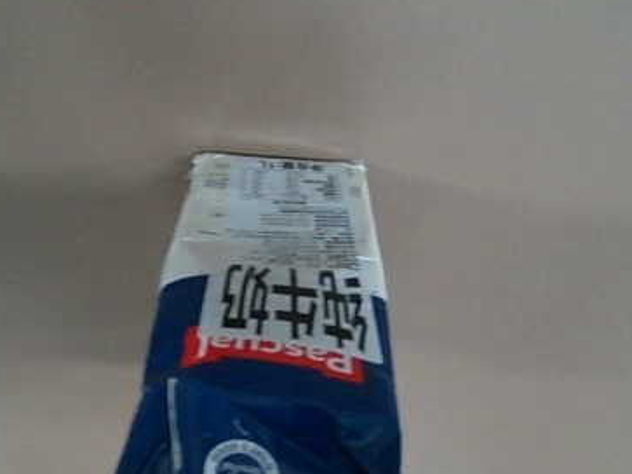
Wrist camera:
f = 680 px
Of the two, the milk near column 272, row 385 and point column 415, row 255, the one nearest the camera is the milk near column 272, row 385.
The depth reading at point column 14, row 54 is two hundred seventy-three millimetres.
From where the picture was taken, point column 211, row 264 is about two hundred twelve millimetres away.
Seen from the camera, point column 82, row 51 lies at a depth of two hundred seventy-five millimetres.
